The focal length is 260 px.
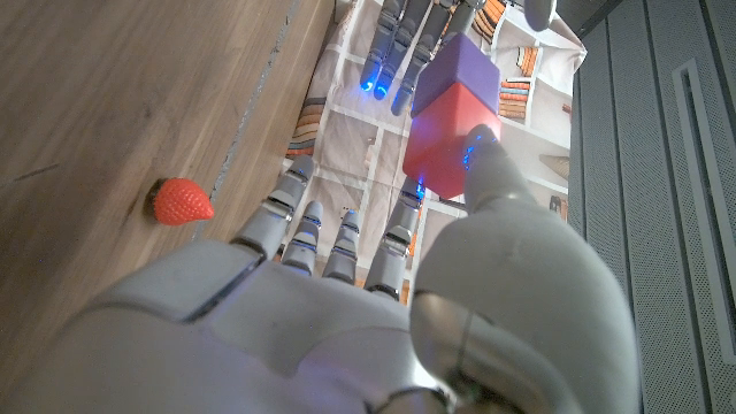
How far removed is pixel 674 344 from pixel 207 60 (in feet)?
5.485

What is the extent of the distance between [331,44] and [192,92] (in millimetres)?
566

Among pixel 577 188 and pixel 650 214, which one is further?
pixel 577 188

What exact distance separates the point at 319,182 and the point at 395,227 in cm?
53.0

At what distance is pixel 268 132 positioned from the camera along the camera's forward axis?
47.5cm

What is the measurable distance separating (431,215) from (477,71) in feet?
1.780

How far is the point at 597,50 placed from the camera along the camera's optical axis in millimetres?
1696

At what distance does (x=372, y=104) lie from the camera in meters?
0.703

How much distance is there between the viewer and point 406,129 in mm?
709

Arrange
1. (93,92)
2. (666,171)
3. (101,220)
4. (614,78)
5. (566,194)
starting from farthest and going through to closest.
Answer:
(614,78), (666,171), (566,194), (101,220), (93,92)

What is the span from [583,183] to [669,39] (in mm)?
746

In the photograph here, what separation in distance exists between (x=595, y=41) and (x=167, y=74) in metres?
2.450

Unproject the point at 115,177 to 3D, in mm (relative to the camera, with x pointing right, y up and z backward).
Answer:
(-187, 26, -187)

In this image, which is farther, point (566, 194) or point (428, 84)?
point (566, 194)

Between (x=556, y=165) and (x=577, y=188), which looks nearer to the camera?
(x=556, y=165)

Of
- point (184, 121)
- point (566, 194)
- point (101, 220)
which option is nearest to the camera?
point (101, 220)

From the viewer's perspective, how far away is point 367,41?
734 millimetres

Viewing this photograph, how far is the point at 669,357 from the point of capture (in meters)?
1.019

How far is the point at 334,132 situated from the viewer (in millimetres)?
665

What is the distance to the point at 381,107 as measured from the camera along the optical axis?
2.316ft

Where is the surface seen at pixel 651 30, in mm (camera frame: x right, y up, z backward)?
(1543, 949, -1423)

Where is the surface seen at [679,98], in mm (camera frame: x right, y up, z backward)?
(1455, 516, -1221)

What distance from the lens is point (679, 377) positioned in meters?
0.987
